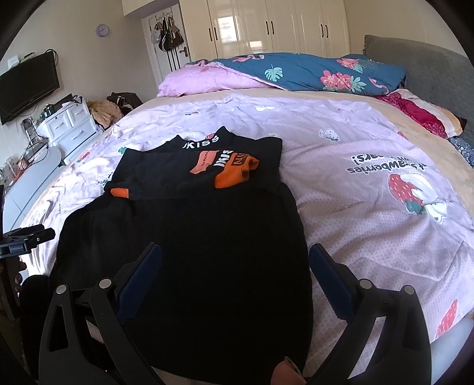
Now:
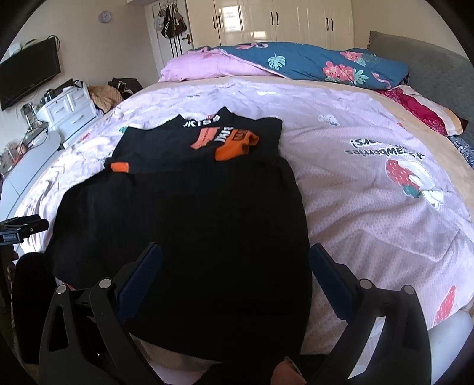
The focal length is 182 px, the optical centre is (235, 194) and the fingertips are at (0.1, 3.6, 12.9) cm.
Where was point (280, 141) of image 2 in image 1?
[281, 162]
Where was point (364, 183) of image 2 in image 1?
[367, 205]
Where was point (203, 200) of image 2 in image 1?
[204, 232]
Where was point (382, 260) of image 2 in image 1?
[384, 286]
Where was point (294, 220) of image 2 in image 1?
[296, 252]
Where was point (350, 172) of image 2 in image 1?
[352, 194]
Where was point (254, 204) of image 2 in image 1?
[255, 236]
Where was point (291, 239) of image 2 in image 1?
[292, 273]
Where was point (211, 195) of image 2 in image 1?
[212, 226]
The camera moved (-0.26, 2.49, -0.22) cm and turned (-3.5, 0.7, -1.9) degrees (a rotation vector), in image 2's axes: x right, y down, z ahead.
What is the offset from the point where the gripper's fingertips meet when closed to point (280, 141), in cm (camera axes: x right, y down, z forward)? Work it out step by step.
Same point in image 1: (281, 162)
Lens distortion: too large to triangulate
Depth ≈ 33.1 cm
Right of the camera ≈ 8.7 cm
Down from the camera ≈ -10.3 cm
From the fingertips = (right, down, depth) − fingertips = (8.7, -10.3, 33.1) − (0.1, 3.6, 12.9) = (8.6, -13.9, 20.2) cm
Between the fingers? no
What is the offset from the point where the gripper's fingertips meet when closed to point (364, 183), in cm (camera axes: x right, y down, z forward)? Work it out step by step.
Same point in image 1: (367, 205)
Lens distortion: too large to triangulate
Depth ≈ 22.3 cm
Right of the camera ≈ 19.4 cm
Down from the camera ≈ -1.7 cm
From the fingertips = (right, down, depth) − fingertips = (19.4, -1.7, 22.3) − (0.1, 3.6, 12.9) = (19.3, -5.3, 9.4) cm
Between the fingers? no
